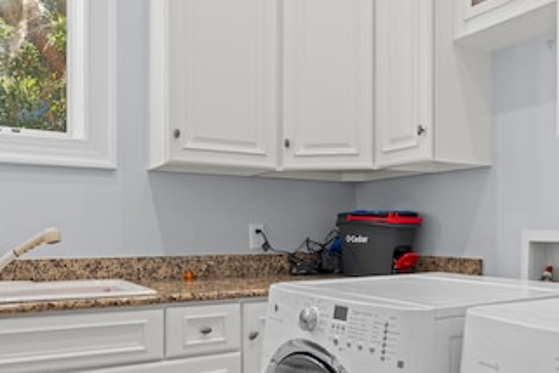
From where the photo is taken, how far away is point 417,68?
2241mm

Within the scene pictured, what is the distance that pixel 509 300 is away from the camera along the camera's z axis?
4.36 ft

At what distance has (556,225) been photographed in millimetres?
1931

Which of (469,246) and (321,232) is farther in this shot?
(321,232)

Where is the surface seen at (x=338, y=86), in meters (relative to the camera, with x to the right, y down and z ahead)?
(0.26, -0.43, 2.53)

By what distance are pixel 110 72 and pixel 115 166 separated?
0.39 m

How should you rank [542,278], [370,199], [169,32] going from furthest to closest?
[370,199]
[169,32]
[542,278]

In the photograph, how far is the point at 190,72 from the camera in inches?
94.6

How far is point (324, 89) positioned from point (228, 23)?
0.47m

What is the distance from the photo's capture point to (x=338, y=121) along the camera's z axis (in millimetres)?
2521

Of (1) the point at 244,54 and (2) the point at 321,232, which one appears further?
(2) the point at 321,232

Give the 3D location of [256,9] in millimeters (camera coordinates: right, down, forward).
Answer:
(-81, -735, 2542)

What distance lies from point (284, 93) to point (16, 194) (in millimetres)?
1122

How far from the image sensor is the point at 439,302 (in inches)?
52.6

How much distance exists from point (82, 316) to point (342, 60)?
1.44m

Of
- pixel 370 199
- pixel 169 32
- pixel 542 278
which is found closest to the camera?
pixel 542 278

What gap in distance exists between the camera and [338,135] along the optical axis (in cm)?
252

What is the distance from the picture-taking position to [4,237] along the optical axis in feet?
7.79

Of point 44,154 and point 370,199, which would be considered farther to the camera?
point 370,199

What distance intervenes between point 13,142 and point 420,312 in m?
1.87

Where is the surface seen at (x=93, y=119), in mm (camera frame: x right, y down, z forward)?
(-750, -271, 2572)

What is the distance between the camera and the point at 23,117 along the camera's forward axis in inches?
100

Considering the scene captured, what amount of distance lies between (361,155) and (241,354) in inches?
37.7
